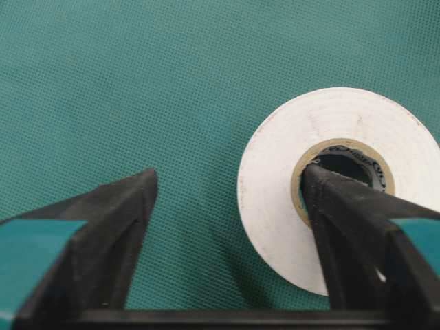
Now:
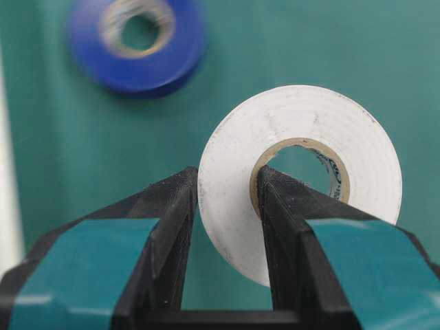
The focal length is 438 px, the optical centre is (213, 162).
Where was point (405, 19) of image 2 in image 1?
[154, 28]
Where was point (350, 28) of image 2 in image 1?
[86, 64]
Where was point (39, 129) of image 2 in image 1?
out of view
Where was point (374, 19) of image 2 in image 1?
[114, 42]
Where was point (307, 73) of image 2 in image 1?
[44, 142]
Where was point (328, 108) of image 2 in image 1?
moved
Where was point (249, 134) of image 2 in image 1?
moved
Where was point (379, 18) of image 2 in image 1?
[120, 38]
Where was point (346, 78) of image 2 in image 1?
[95, 133]
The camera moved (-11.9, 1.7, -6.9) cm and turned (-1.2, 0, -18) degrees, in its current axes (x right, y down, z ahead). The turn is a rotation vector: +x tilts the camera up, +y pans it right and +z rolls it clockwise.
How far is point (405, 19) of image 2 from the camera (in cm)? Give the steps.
In image 1: (154, 28)
Lens distortion: small
Corrected for the turn = (154, 28) rotated by (1.2, 0, 18) degrees = (200, 6)
Shift in x = 200 - 405 = -205 px
Pixels from centre = 200 - 213 = -13 px
Depth = (focal length * move right - pixels from centre * move ahead) / shift = (438 * (-11.9) - (-13) * (-6.9)) / (-205) = (-5212.2 - 89.7) / (-205) = -5301.9 / (-205) = 25.9 cm
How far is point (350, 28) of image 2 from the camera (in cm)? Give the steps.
In image 1: (86, 64)
Lens distortion: small
Corrected for the turn = (86, 64) rotated by (1.2, 0, 18) degrees = (123, 20)
Shift in x = 123 - 350 = -227 px
Pixels from centre = 123 - 213 = -90 px
Depth = (focal length * move right - pixels from centre * move ahead) / shift = (438 * (-11.9) - (-90) * (-6.9)) / (-227) = (-5212.2 - 621) / (-227) = -5833.2 / (-227) = 25.7 cm
